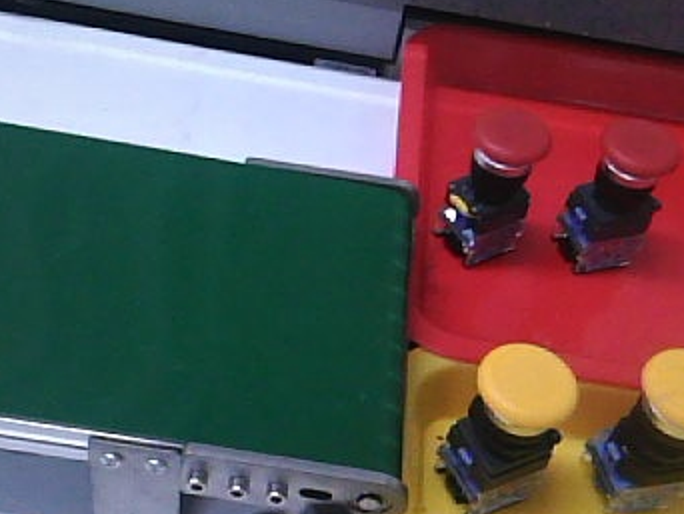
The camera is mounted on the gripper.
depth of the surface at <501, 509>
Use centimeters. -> ~41.0 centimeters
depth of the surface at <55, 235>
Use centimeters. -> ~39.2 centimeters
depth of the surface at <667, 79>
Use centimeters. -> ~59.5 centimeters
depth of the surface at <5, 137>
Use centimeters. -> ~42.5 centimeters
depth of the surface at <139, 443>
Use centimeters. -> ~33.6 centimeters
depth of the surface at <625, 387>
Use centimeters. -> ~42.9 centimeters
